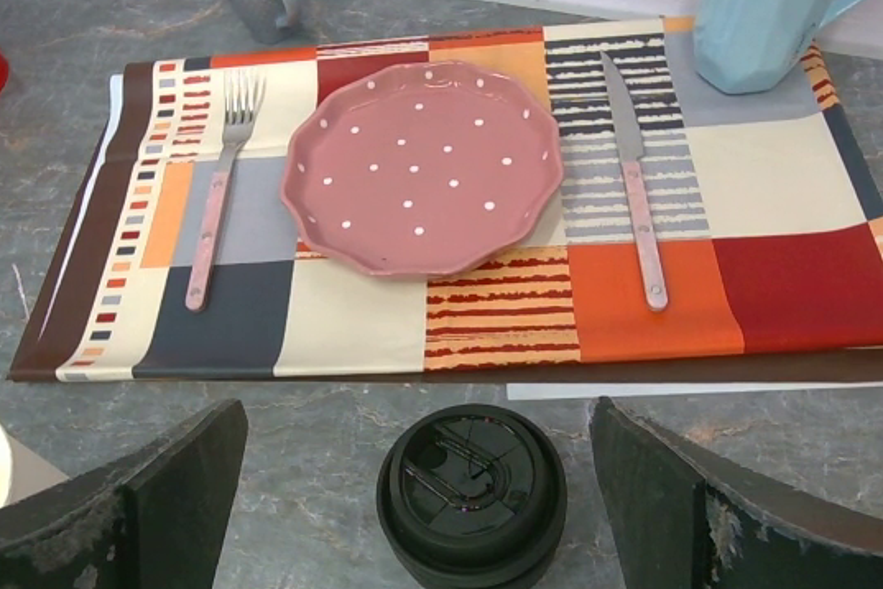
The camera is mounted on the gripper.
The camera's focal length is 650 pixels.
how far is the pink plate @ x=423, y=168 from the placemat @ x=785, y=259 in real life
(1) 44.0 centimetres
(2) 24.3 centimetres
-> 2
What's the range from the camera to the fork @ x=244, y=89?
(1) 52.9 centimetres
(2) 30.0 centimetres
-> 1
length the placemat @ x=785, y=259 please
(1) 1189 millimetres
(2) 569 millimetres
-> 2
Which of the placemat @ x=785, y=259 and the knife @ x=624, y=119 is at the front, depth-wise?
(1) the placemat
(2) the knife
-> 1
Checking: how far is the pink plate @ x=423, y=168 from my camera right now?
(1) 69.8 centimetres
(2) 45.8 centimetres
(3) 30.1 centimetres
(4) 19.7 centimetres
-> 2
